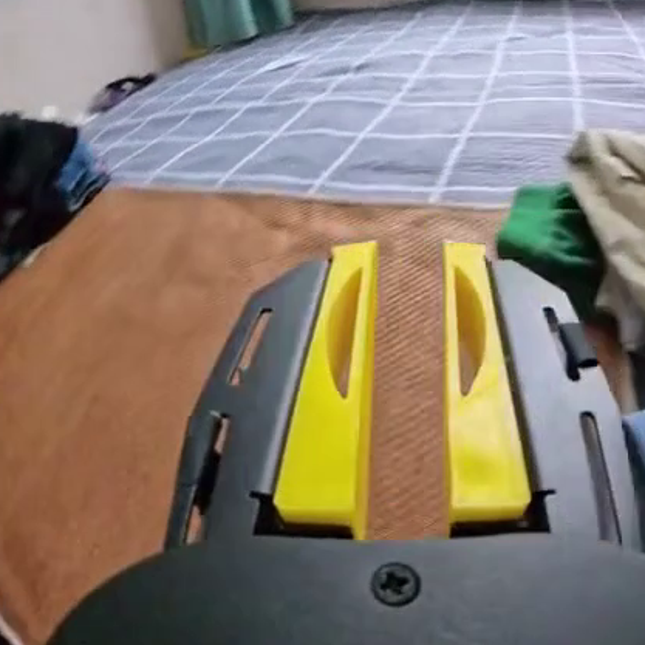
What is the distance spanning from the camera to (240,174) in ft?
2.268

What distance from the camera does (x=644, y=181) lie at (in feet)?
0.954

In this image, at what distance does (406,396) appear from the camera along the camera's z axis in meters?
0.351

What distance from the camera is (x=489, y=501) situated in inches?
2.44

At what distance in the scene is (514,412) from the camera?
72mm

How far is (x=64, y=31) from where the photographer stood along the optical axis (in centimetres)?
122.4

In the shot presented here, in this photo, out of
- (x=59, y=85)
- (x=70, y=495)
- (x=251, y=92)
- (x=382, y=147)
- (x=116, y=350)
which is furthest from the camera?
(x=59, y=85)

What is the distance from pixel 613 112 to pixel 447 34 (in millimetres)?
674

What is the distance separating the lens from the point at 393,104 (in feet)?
2.440

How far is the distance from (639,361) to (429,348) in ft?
0.592

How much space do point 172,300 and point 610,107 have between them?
0.730 m

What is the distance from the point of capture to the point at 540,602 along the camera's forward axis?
44mm

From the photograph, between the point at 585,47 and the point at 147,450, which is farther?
the point at 585,47

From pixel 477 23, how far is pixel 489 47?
0.888ft

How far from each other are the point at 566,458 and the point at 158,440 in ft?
1.272

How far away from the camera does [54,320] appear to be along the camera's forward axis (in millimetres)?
560

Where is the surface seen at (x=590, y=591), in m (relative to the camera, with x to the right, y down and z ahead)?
(0.031, 0.036, 0.043)

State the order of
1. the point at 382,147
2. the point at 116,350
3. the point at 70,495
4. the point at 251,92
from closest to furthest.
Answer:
the point at 70,495 < the point at 116,350 < the point at 382,147 < the point at 251,92

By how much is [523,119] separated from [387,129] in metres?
0.231

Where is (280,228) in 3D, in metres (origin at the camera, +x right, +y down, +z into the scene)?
(-0.056, -0.120, 0.559)

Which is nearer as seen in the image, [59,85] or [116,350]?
[116,350]

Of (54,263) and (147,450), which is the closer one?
(147,450)

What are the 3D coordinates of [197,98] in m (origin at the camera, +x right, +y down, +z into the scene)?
(-0.375, -0.600, 1.101)
